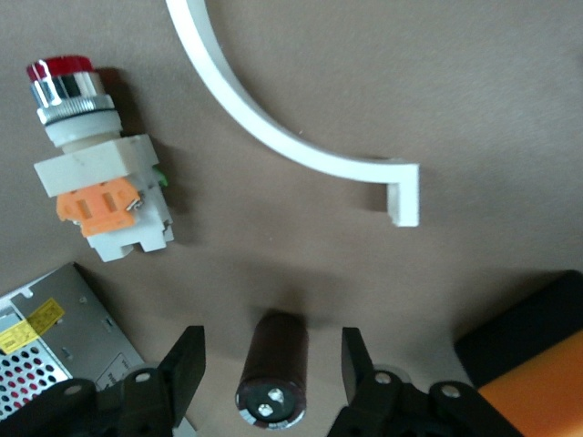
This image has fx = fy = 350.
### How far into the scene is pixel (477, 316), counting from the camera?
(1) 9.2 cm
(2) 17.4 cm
(2) 17.4 cm

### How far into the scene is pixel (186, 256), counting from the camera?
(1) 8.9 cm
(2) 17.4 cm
(2) 17.4 cm

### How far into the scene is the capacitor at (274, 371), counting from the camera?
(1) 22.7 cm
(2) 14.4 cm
(2) 14.4 cm

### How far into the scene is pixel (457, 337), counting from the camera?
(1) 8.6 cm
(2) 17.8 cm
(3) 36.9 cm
(2) 17.8 cm

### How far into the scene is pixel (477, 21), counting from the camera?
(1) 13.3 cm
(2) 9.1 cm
(1) 13.3 cm

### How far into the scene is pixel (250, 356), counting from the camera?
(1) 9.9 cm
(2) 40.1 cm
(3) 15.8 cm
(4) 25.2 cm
(3) 15.8 cm

